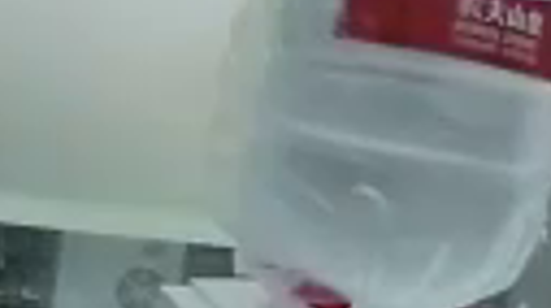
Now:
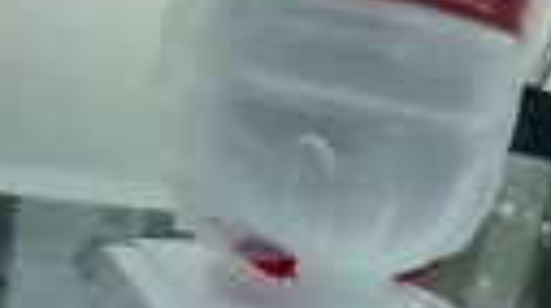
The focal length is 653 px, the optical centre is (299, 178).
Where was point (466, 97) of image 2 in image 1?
[512, 146]
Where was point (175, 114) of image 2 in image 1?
[232, 164]
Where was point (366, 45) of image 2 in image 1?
[417, 99]
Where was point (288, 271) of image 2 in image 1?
out of view
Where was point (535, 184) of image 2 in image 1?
out of view
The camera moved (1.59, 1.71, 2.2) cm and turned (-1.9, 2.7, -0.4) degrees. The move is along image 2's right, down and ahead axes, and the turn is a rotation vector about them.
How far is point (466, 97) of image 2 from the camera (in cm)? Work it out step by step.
Match in image 1: (512, 146)
Lens distortion: too large to triangulate
Depth by eye ≈ 42.1 cm
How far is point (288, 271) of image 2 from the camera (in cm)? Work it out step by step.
Match in image 1: out of view, so can't triangulate
Depth by eye ≈ 43.2 cm
